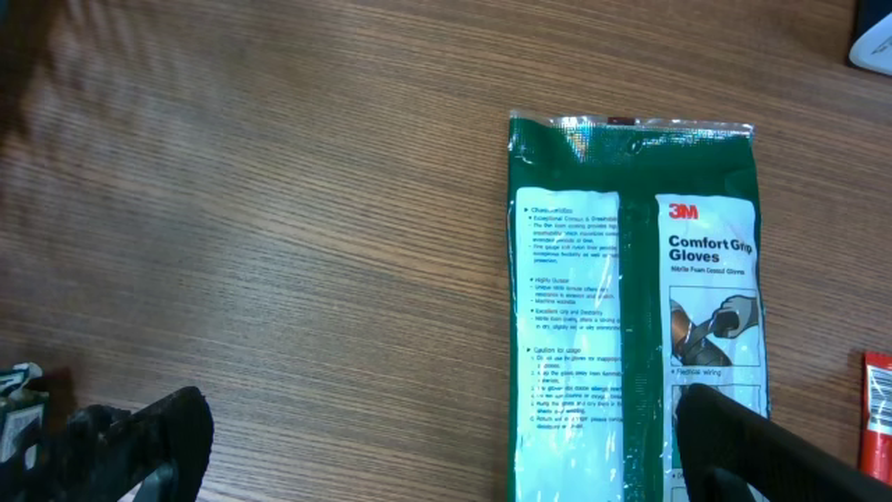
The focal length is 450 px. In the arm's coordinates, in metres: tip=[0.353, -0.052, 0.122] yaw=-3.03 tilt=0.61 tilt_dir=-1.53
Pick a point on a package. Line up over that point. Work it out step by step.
Package: at (636, 300)
Spot straight below the gripper: (432, 358)
Gap right in the picture ≈ 0.100 m
Gap up in the picture ≈ 0.029 m
Picture right, in the arm's axes = (cos(yaw), sin(yaw)) = (cos(-3.03), sin(-3.03)) = (-0.994, -0.111)
Picture up, in the arm's axes = (-sin(yaw), cos(yaw)) = (0.111, -0.994)
Move = gap right × picture right + gap up × picture up = 0.100 × (-0.994, -0.111) + 0.029 × (0.111, -0.994) = (-0.096, -0.040) m
Target = tip + move = (0.353, -0.052) + (-0.096, -0.040) = (0.257, -0.092) m
Length of the move = √((-0.096)² + (-0.040)²) = 0.104 m
Lined up to begin with (within 0.02 m)? 0.104 ≥ 0.02, so no
